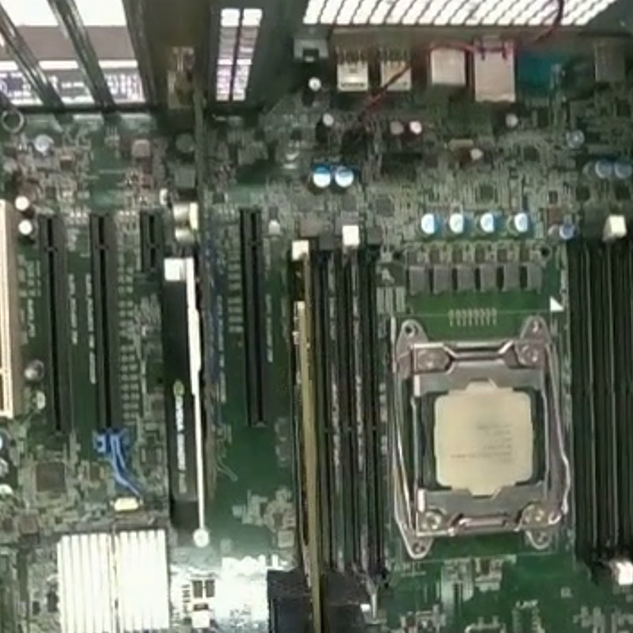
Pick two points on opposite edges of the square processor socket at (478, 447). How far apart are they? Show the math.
Real span ≈ 8.3 cm
Endpoints: (471, 342), (484, 534)
Apparent span = √((484 - 471)² + (534 - 342)²) = 192 px
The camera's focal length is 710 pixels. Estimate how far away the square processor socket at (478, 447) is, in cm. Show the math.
Distance from the camera = focal length · real span / apparent span = 710 · 8.3 / 192 = 30.7 cm
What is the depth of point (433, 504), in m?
0.302
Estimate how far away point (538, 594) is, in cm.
31.3
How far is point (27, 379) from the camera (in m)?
0.290
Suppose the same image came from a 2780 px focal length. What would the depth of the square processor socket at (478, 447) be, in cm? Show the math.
Distance from the camera = focal length · real span / apparent span = 2780 · 8.3 / 192 = 120.2 cm
